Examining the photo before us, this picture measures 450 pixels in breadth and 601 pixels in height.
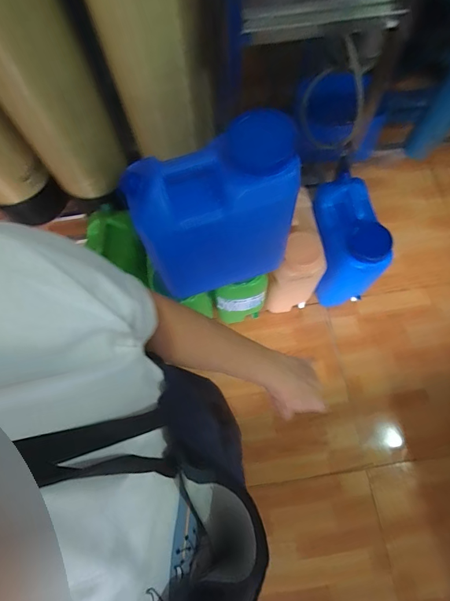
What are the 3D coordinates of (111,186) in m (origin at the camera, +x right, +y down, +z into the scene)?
(-0.366, -0.370, 1.178)

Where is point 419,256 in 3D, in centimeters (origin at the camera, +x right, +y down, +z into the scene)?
(77.5, -17.4, 145.3)

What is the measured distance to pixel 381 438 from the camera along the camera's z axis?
4.138ft

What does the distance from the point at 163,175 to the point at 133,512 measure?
522 millimetres

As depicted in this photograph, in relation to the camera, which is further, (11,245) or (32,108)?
(32,108)

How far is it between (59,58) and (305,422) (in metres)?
1.270

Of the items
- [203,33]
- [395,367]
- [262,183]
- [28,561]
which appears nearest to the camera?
[28,561]

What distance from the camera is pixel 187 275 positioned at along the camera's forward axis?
869 millimetres

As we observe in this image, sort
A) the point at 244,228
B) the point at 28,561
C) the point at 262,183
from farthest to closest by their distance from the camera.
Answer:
the point at 244,228
the point at 262,183
the point at 28,561

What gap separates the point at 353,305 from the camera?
141.8 cm

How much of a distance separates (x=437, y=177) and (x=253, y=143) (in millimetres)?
1274

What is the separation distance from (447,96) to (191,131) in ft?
2.407

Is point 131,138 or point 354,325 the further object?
point 354,325

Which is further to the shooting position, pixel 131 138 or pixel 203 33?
pixel 131 138

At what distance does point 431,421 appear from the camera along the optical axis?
1266 millimetres

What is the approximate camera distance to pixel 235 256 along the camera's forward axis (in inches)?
32.83

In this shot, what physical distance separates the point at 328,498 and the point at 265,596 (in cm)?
34.7

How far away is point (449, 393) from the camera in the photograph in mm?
1284

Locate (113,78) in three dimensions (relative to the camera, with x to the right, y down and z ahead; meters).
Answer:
(-0.293, -0.581, 0.952)

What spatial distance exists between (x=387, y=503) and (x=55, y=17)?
5.202ft

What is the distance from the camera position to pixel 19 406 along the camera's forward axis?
0.559 ft

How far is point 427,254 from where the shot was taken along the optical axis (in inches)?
57.31

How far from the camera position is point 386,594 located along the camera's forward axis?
1106 millimetres
